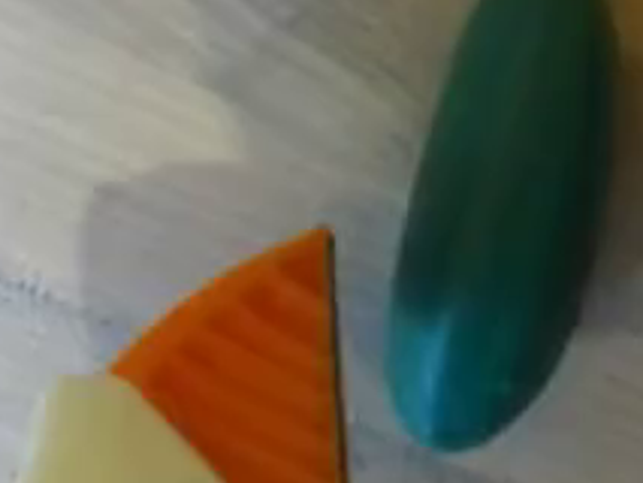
Say how far the spot at pixel (131, 149) is from the vegetable at pixel (502, 197).
[A] 3 cm
[B] 7 cm
B
How far away from the viewer does the vegetable at pixel (502, 197) sit?
[A] 27 cm
[B] 16 cm
B
Say the depth of the spot at pixel (131, 149).
[A] 27 cm
[B] 55 cm
[C] 38 cm
[D] 19 cm
D
How far is it from the spot at pixel (363, 239) over to the spot at pixel (460, 221)?
[A] 3 cm
[B] 2 cm
A
Please tell me the depth of the spot at pixel (363, 239) as seen from the camera.
[A] 20 cm
[B] 5 cm
[C] 10 cm
[D] 37 cm
A
Please tell me the depth of the spot at pixel (403, 463) as seen from the camera.
[A] 21 cm
[B] 41 cm
A
Find which of the spot at pixel (460, 221) and the spot at pixel (363, 357) lies farther from the camera.
[A] the spot at pixel (363, 357)
[B] the spot at pixel (460, 221)
A
